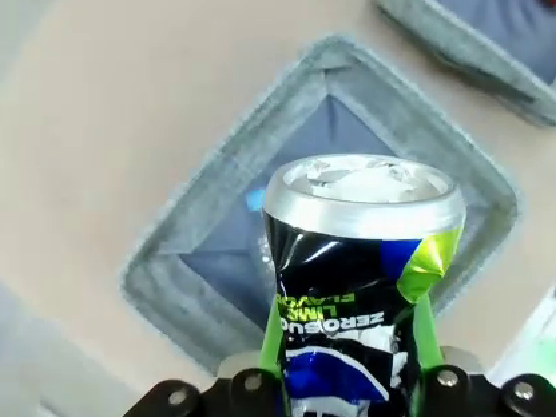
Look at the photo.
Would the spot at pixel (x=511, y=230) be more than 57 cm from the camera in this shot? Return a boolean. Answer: False
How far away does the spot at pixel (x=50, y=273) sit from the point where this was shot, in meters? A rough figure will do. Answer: 0.48 m
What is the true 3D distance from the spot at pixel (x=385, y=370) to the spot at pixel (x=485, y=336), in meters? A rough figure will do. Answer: 0.38 m
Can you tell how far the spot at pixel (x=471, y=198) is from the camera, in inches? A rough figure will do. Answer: 16 in
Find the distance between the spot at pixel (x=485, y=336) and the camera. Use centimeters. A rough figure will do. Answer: 44 cm
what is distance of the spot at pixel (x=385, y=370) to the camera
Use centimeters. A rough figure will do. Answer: 11 cm
